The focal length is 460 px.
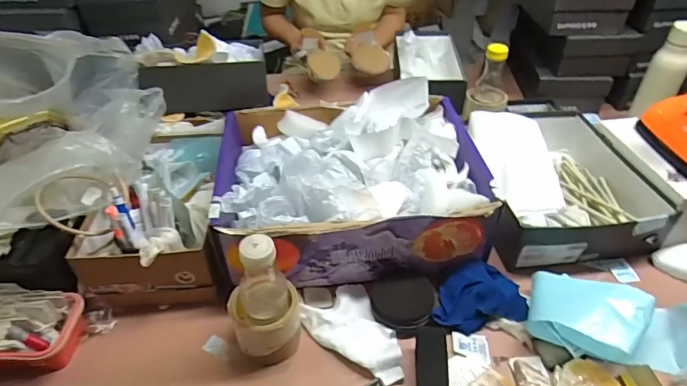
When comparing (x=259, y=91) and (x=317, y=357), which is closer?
(x=317, y=357)

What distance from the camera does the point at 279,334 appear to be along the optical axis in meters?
0.602

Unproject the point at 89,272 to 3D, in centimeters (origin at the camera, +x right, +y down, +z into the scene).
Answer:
(-35.6, 11.2, 64.8)

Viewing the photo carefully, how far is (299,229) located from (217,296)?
0.180m

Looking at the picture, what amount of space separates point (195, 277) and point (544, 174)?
1.884ft

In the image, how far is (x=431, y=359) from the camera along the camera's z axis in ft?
1.858

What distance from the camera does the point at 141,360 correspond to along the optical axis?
618mm

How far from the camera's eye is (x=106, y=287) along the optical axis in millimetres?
662

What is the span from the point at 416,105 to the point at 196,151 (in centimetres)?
41.4

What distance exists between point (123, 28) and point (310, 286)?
2.279 feet

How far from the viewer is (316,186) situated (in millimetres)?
633

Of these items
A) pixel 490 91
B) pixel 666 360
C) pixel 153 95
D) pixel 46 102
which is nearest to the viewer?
pixel 666 360

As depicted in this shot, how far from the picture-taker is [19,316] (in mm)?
614

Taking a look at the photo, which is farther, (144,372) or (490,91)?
(490,91)

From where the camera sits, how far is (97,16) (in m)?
0.945

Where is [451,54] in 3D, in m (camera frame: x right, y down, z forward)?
(0.290, -0.371, 1.237)

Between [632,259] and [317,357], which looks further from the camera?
[632,259]

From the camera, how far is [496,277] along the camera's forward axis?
0.678 meters

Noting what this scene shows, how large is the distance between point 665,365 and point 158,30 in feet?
3.514

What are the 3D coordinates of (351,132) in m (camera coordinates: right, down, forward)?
(0.013, -0.098, 0.747)

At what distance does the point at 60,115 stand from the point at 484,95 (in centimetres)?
80.6

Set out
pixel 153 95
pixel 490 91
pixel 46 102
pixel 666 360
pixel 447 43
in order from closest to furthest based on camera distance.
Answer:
1. pixel 666 360
2. pixel 46 102
3. pixel 153 95
4. pixel 490 91
5. pixel 447 43

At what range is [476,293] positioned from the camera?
0.643 metres
